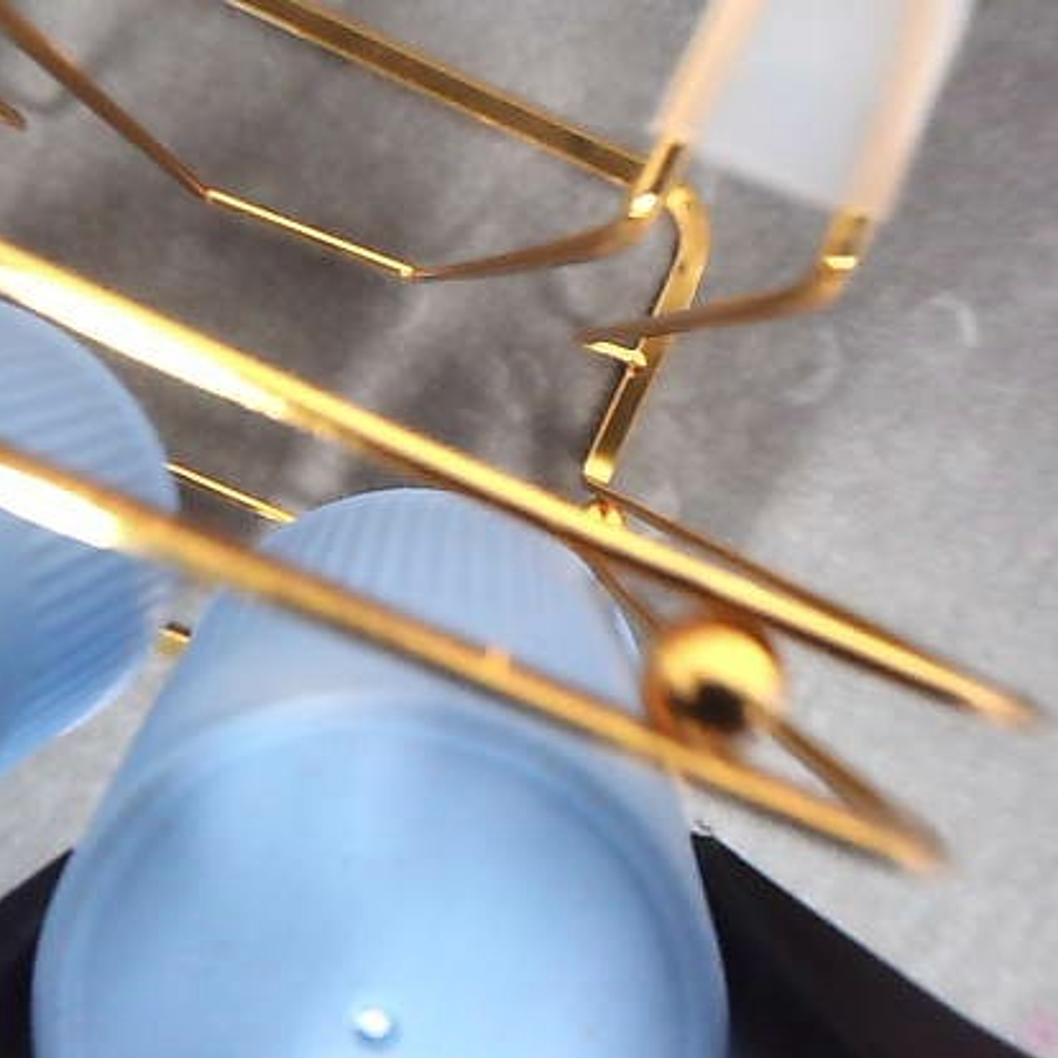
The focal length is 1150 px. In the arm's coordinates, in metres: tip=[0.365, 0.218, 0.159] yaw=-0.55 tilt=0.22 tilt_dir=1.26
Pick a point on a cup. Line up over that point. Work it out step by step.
Cup: pixel (374, 1000)
Going straight down, the gripper lands at: (392, 886)
Error right in the image: about 0.000 m
Error up in the image: about 0.004 m
Image right, in the arm's axes = (cos(yaw), sin(yaw)) = (cos(-0.55), sin(-0.55)) = (0.853, -0.523)
Image up, in the arm's axes = (-sin(yaw), cos(yaw)) = (0.523, 0.853)
Move = error right * image right + error up * image up = 0.000 * (0.853, -0.523) + 0.004 * (0.523, 0.853) = (0.002, 0.003) m
Target = tip + move = (0.365, 0.218) + (0.002, 0.003) = (0.367, 0.221) m
Length of the move = sqrt(0.002^2 + 0.003^2) = 0.004 m
Lined up before moving (within 0.02 m)? 0.004 < 0.02, so yes
